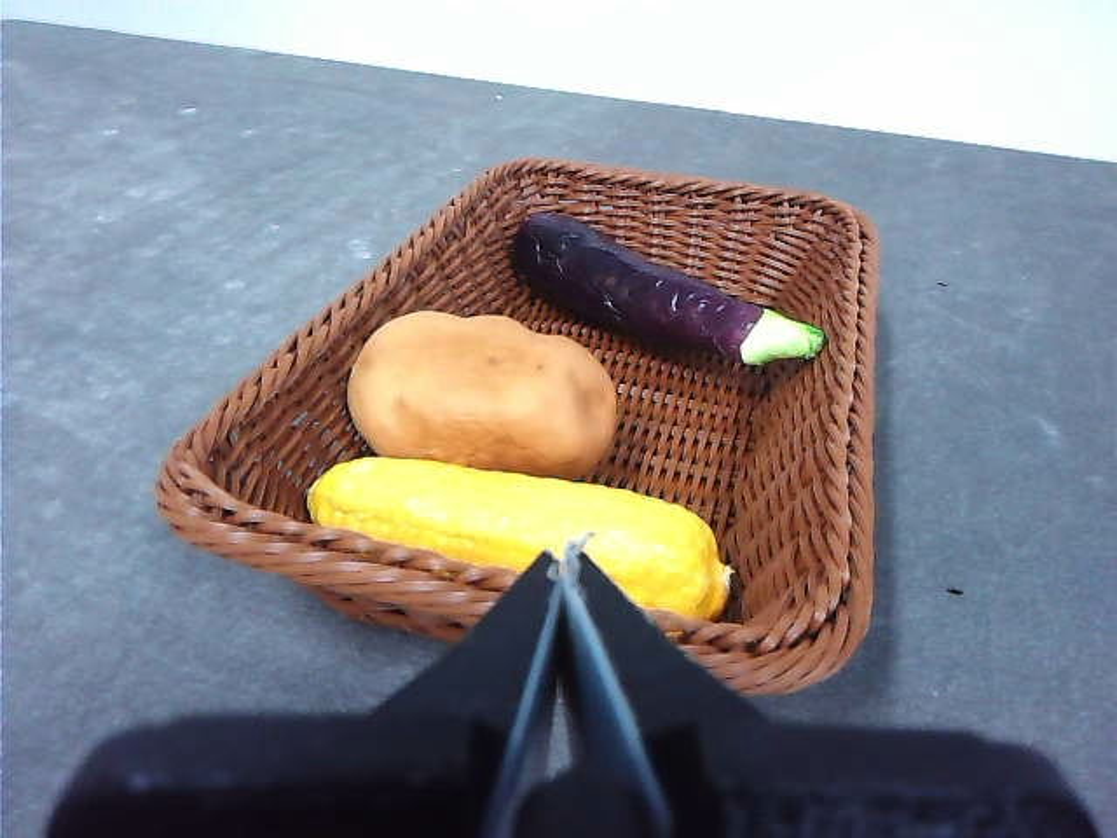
Question: Tell me how wide the purple eggplant @ (637, 292) is.
a) 0.036 meters
b) 0.076 meters
Answer: a

Question: For this photo, is the yellow corn cob @ (524, 524) or the dark grey table @ (157, 262) closer to the camera?
a) the dark grey table
b) the yellow corn cob
Answer: b

Question: What's the distance from my viewpoint to the wicker basket @ (821, 437)?
a) 0.246 meters
b) 0.129 meters
Answer: a

Question: Find which of the purple eggplant @ (637, 292) and the orange-brown tuber @ (480, 393) lies farther from the camera.
a) the orange-brown tuber
b) the purple eggplant
Answer: b

